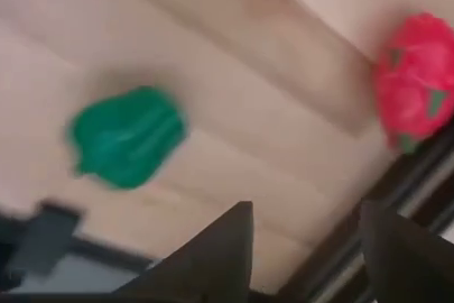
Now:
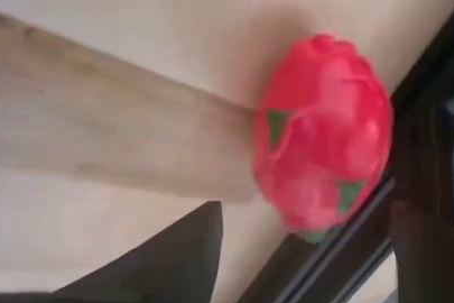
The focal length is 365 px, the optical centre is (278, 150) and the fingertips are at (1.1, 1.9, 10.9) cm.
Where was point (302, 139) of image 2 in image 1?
[409, 63]
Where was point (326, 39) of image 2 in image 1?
[428, 15]
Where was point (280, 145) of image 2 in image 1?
[395, 67]
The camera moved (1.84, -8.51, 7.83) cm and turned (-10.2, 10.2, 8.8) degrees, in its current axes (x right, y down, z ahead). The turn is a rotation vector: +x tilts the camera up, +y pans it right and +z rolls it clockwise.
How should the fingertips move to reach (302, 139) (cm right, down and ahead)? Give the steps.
In image 1: (409, 63)
Lens distortion: small
With the camera's turn undone = (409, 63) rotated by (10.2, -10.2, -8.8) degrees = (325, -19)
Parallax in y = -19 − 139 = -158 px
Pixels from centre = -19 − 150 = -169 px
Depth = (focal length × move down − pixels from centre × move ahead) / parallax = (365 × (-8.51) − (-169) × 7.83) / (-158) = (-3106.15 − (-1323.27)) / (-158) = -1782.88 / (-158) = 11.3 cm
Right of the camera = (x − centre x) × depth / focal length = (302 − 278) × 11.3 / 365 = 0.7 cm
Down from the camera = (y − centre y) × depth / focal length = (139 − 150) × 11.3 / 365 = -0.3 cm
Offset = (right, down, depth) − fingertips = (0.7, -0.3, 11.3) − (1.1, 1.9, 10.9) = (-0.4, -2.2, 0.4) cm
Between the fingers? no
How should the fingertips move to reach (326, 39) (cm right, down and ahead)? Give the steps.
In image 1: (428, 15)
Lens distortion: small
With the camera's turn undone = (428, 15) rotated by (10.2, -10.2, -8.8) degrees = (339, -73)
Parallax in y = -73 − 39 = -112 px
Pixels from centre = -73 − 150 = -223 px
Depth = (focal length × move down − pixels from centre × move ahead) / parallax = (365 × (-8.51) − (-223) × 7.83) / (-112) = (-3106.15 − (-1746.09)) / (-112) = -1360.06 / (-112) = 12.1 cm
Right of the camera = (x − centre x) × depth / focal length = (326 − 278) × 12.1 / 365 = 1.6 cm
Down from the camera = (y − centre y) × depth / focal length = (39 − 150) × 12.1 / 365 = -3.7 cm
Offset = (right, down, depth) − fingertips = (1.6, -3.7, 12.1) − (1.1, 1.9, 10.9) = (0.5, -5.6, 1.2) cm
Between the fingers? no
